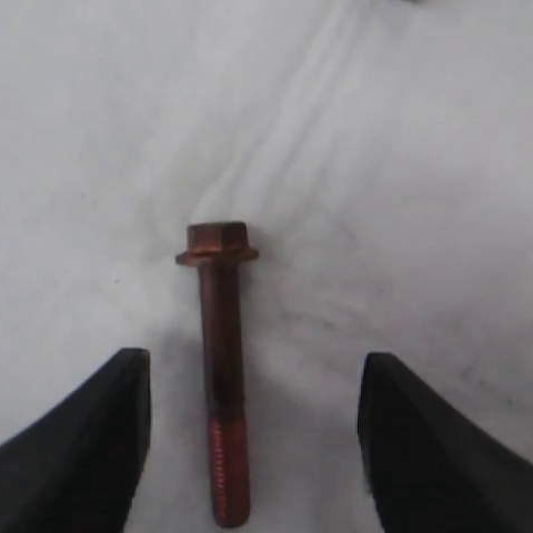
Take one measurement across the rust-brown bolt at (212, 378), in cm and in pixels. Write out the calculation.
Actual size ≈ 6.6 cm
Endpoints: (209, 488), (218, 222)
Size in pixels = √((218 − 209)² + (488 − 222)²) = 266 px
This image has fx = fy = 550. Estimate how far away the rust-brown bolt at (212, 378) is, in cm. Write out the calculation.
Depth = focal length × actual size / size in pixels = 550 × 6.6 / 266 = 13.6 cm
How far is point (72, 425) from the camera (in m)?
0.08
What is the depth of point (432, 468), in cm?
7.9
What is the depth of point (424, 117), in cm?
14.3
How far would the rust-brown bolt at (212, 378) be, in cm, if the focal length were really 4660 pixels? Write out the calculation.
Depth = focal length × actual size / size in pixels = 4660 × 6.6 / 266 = 115.6 cm
